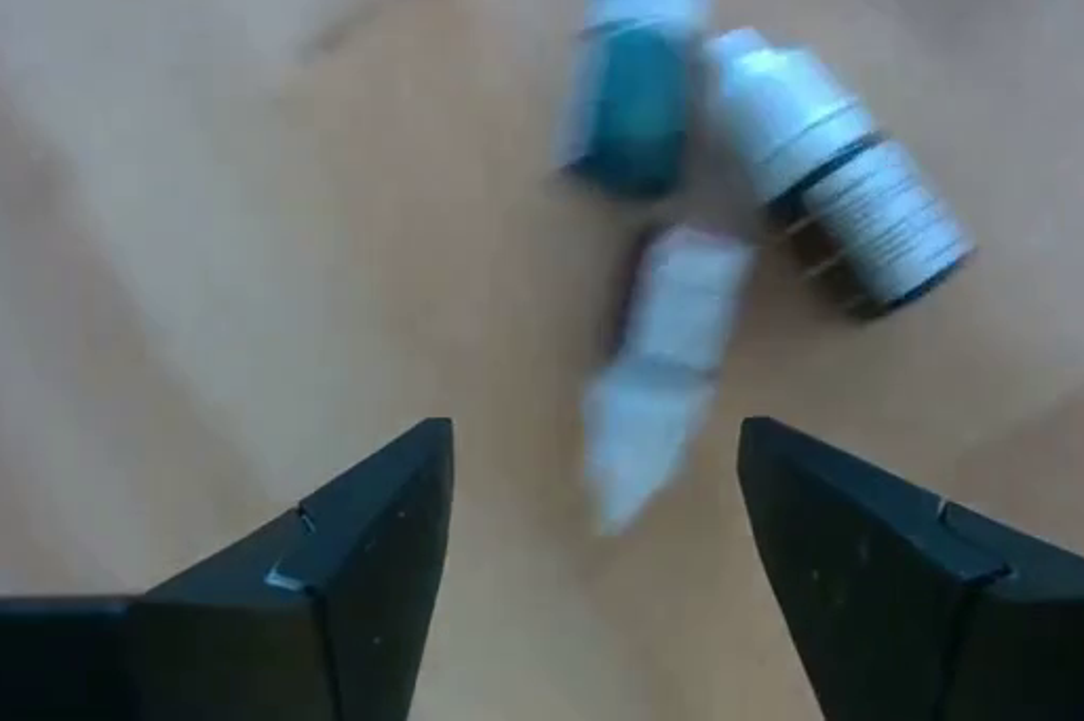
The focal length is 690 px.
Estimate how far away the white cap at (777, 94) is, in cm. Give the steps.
True size: about 1.8 cm
Endpoints: (724, 132), (821, 65)
Apparent size = sqrt((821 - 724)^2 + (132 - 65)^2) = 118 px
Distance = focal length * true size / apparent size = 690 * 1.8 / 118 = 10.5 cm
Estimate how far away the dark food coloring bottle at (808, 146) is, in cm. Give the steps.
True size: about 4.9 cm
Endpoints: (728, 34), (916, 296)
Apparent size = sqrt((916 - 728)^2 + (296 - 34)^2) = 322 px
Distance = focal length * true size / apparent size = 690 * 4.9 / 322 = 10.5 cm
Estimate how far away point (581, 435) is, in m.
0.126
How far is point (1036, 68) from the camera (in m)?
0.109
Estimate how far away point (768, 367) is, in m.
0.119
